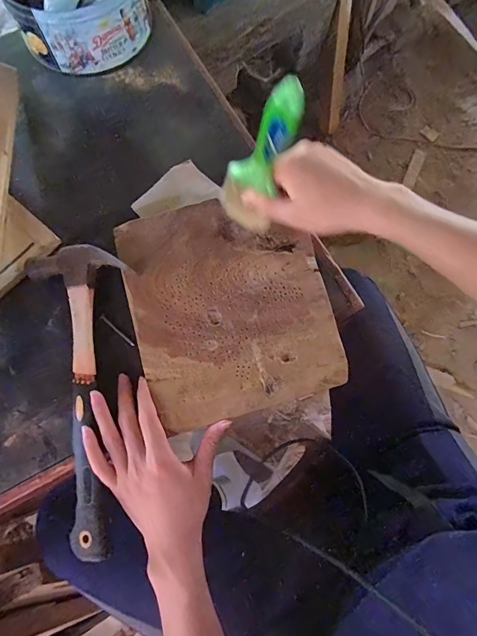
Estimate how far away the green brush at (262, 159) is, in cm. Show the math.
Opposite edges: (292, 74), (244, 229)
True size parallel to the image plane ≈ 15.7 cm
Size in pixels = √((292 - 244)² + (229 - 74)²) = 162 px
Focal length ≈ 370 px
Distance from the camera = focal length × true size / size in pixels = 370 × 15.7 / 162 = 35.9 cm
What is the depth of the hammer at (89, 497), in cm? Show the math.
Opposite edges: (55, 252), (105, 558)
True size parallel to the image plane ≈ 34.1 cm
Size in pixels = √((105 - 55)² + (558 - 252)²) = 310 px
Distance from the camera = focal length × true size / size in pixels = 370 × 34.1 / 310 = 40.7 cm
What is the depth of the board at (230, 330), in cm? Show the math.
Opposite edges: (200, 202), (258, 410)
True size parallel to the image plane ≈ 24.9 cm
Size in pixels = √((258 - 200)² + (410 - 202)²) = 216 px
Distance from the camera = focal length × true size / size in pixels = 370 × 24.9 / 216 = 42.7 cm
